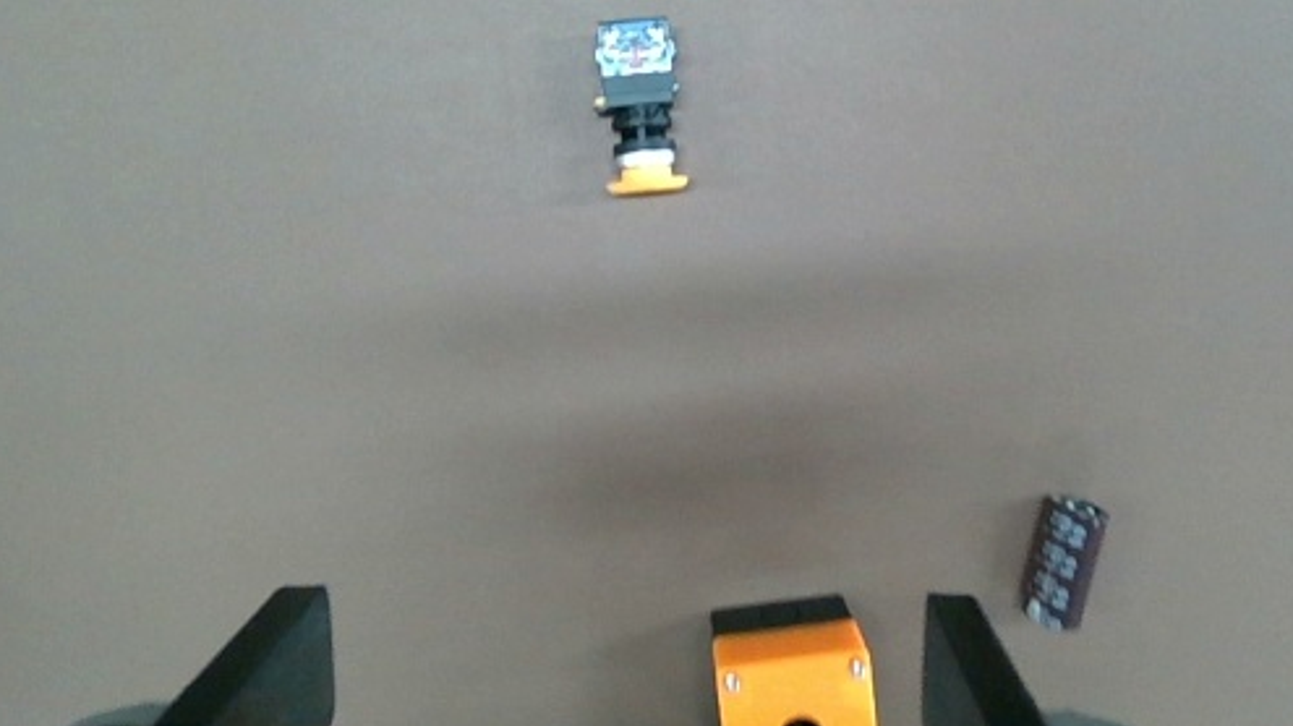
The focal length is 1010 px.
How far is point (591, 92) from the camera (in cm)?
49.6
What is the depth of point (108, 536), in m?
0.507
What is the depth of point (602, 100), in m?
0.473
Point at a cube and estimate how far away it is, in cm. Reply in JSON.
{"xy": [795, 711], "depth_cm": 46.7}
